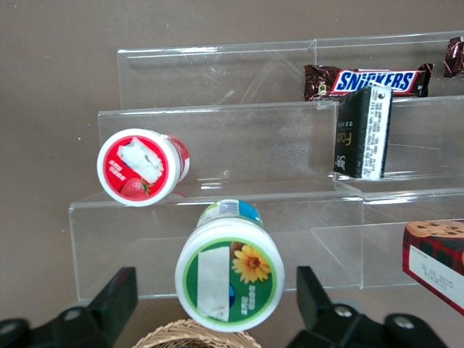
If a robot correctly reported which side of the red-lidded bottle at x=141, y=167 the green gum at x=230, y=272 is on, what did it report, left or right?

right

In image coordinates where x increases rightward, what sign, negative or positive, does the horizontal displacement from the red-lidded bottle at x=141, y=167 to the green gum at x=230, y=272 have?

positive

